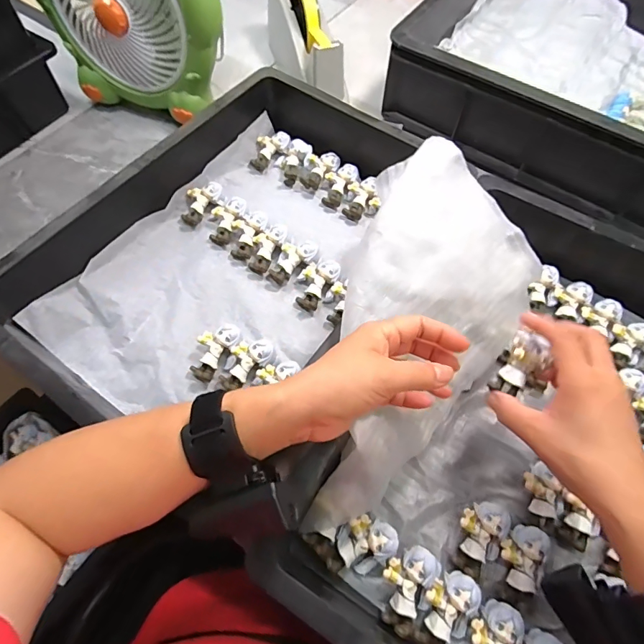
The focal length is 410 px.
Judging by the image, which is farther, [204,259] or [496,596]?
[204,259]

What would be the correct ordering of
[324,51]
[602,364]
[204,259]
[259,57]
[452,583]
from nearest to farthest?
[602,364] < [452,583] < [204,259] < [324,51] < [259,57]

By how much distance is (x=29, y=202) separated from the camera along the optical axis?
1.790 ft

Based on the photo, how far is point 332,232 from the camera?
0.50 metres

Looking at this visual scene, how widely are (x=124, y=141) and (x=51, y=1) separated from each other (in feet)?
0.55

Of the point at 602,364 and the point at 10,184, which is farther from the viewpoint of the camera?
the point at 10,184

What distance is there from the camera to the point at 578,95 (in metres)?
0.58

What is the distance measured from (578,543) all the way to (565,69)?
624mm

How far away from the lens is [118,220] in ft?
1.47

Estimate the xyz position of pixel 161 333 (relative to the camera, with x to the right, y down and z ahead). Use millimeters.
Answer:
(-171, 12, 439)

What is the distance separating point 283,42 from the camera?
0.63 meters

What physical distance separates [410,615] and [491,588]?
0.08m

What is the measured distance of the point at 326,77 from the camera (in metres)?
0.57

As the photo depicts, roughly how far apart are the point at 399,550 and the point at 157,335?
12.36 inches

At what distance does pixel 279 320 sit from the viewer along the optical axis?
45.0 cm

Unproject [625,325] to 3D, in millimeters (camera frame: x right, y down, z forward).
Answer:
(330, 4, 448)

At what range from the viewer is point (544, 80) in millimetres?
602

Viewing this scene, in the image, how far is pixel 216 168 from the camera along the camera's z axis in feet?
1.72

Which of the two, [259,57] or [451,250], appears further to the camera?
[259,57]

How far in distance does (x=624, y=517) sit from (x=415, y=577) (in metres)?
0.16

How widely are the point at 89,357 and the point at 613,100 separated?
2.425ft

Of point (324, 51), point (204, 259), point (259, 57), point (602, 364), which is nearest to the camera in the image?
point (602, 364)

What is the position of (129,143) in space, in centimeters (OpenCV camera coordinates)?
(-28.0, -25.9, 59.8)
